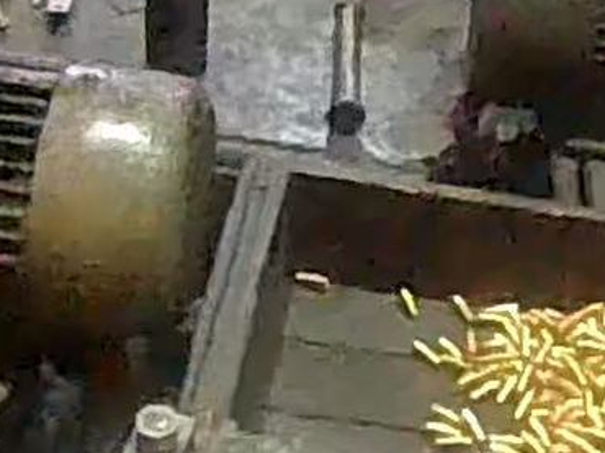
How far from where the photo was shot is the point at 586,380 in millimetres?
914

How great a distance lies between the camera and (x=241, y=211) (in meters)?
0.894

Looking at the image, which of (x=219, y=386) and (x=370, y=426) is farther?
(x=370, y=426)

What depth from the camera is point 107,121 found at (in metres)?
0.753

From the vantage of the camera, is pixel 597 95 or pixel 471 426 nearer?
pixel 471 426

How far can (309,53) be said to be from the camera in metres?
1.127

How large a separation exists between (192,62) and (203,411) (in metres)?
0.416

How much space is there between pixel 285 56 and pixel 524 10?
23.0cm

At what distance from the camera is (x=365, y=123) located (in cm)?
104.2

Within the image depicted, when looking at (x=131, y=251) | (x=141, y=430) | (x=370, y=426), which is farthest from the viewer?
(x=370, y=426)

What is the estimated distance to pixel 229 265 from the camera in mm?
858

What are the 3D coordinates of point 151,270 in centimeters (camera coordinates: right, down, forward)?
(-9.0, 2.6, 74.1)

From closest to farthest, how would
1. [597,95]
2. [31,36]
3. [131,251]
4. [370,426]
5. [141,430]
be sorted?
1. [141,430]
2. [131,251]
3. [370,426]
4. [597,95]
5. [31,36]

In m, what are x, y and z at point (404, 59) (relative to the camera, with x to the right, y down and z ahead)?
(0.095, -0.154, 1.141)

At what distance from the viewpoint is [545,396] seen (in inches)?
35.64

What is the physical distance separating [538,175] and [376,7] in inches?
10.92

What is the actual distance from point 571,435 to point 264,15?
20.06 inches

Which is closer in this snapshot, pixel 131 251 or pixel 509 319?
pixel 131 251

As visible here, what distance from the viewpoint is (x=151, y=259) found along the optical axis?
740 mm

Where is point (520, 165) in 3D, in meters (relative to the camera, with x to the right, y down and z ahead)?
(0.182, -0.051, 1.026)

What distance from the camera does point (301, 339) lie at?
942mm

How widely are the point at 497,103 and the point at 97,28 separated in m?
0.369

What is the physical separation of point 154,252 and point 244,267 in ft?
0.422
